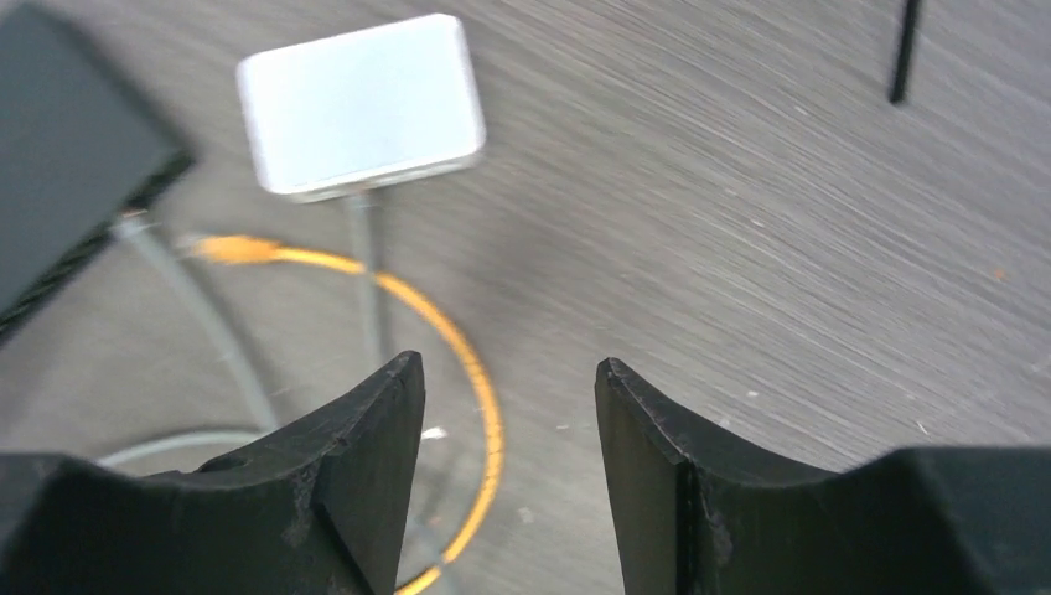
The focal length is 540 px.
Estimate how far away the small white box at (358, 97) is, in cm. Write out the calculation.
Real span ≈ 7.2 cm
Edges: (345, 33), (378, 185)
Span in pixels = √((378 - 345)² + (185 - 33)²) = 156 px
Distance from the camera = focal length × real span / span in pixels = 540 × 7.2 / 156 = 24.9 cm
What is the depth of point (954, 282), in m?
0.284
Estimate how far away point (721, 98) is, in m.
0.278
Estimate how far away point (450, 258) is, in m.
0.279
